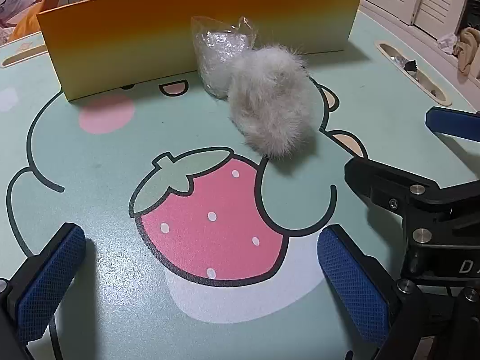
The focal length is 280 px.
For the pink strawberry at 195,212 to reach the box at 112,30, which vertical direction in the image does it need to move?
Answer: Up
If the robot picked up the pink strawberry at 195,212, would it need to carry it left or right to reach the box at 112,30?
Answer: Left
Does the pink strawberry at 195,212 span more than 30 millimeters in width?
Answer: Yep
